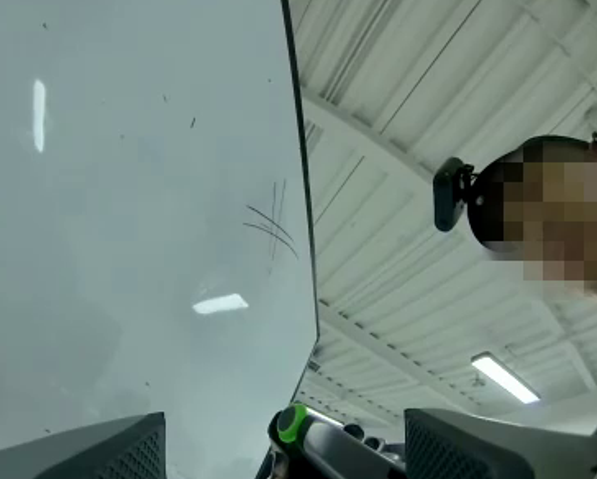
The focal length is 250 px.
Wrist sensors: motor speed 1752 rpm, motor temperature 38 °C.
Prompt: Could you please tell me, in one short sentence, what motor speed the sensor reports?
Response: The reported motor speed is 1752 rpm.

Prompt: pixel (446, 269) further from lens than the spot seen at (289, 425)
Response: yes

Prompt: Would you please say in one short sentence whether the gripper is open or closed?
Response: The gripper is open, with its two jaws apart.

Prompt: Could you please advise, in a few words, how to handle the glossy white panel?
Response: Touch gently and avoid scratching it.

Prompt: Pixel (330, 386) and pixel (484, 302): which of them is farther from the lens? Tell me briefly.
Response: Looks like pixel (330, 386).

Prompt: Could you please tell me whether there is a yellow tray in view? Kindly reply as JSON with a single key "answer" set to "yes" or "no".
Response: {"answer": "no"}

